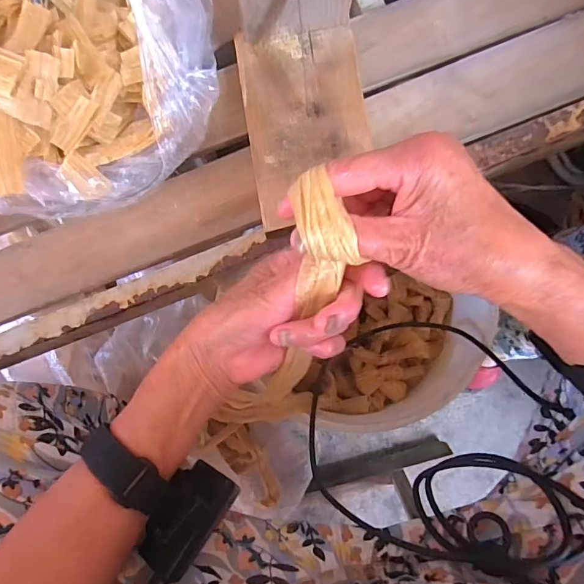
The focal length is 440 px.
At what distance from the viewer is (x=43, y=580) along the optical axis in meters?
0.20

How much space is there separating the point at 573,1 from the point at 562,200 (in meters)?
0.41

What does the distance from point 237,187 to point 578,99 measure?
0.840 feet

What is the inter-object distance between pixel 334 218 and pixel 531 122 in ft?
0.70

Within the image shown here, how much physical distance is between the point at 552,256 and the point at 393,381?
1.030ft

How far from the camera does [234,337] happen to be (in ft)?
0.84

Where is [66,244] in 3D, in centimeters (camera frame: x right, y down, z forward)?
(-18.5, -3.7, 34.5)

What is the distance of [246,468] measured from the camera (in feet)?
1.75

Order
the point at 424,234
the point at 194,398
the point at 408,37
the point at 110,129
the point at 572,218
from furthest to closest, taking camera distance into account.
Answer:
1. the point at 572,218
2. the point at 408,37
3. the point at 110,129
4. the point at 194,398
5. the point at 424,234

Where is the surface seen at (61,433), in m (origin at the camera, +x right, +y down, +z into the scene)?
(-0.159, 0.097, 0.277)

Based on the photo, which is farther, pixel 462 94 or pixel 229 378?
pixel 462 94

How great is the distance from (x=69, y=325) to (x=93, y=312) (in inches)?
0.83

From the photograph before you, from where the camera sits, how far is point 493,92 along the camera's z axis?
1.179ft

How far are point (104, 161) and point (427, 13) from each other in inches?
10.78

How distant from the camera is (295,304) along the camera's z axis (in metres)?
0.26

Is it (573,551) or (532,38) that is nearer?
(573,551)

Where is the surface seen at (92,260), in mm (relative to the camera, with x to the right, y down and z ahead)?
(-163, -24, 343)

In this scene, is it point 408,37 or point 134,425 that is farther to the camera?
point 408,37

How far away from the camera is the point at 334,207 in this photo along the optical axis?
0.23 meters

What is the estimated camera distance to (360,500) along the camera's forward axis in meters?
0.63

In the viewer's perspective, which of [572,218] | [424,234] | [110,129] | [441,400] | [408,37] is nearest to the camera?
[424,234]

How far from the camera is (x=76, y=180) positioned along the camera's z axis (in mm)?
331

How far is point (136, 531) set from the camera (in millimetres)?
234
